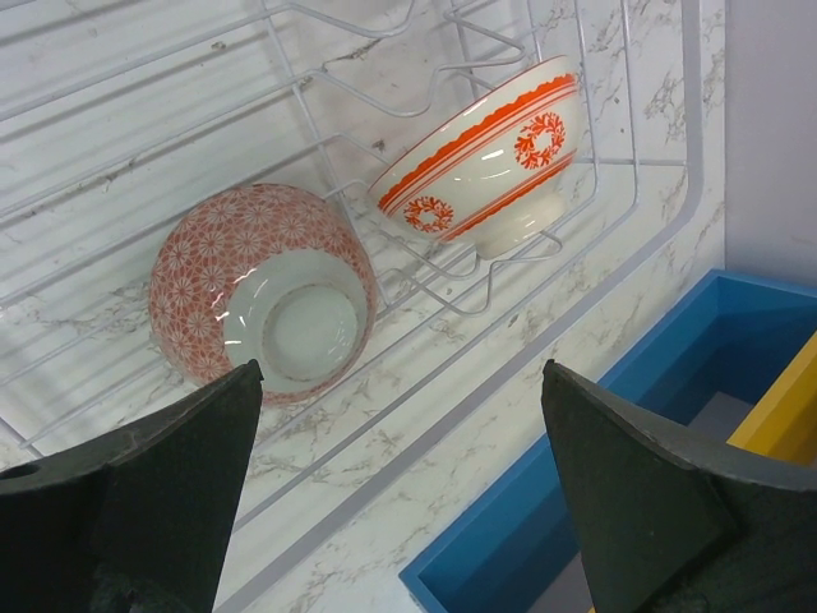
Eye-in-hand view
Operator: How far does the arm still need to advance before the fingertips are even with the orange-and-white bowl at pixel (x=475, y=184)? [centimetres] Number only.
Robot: 8.9
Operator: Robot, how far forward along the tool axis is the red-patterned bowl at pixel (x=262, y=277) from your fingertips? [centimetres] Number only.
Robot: 6.4
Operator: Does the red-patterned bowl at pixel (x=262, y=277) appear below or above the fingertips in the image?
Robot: above
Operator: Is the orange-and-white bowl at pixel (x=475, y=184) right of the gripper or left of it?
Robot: right
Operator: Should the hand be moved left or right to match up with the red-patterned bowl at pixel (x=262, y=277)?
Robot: left
